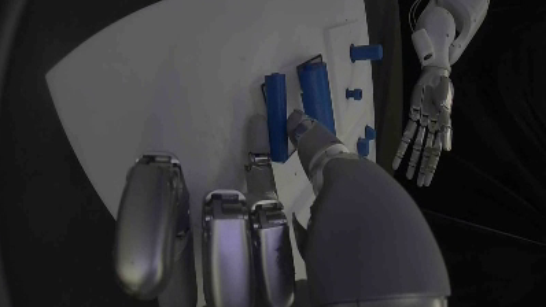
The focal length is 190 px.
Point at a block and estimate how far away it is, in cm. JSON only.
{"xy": [314, 92], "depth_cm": 15.4}
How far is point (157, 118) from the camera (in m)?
0.092
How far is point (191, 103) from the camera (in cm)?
10.7
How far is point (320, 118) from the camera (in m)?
0.166
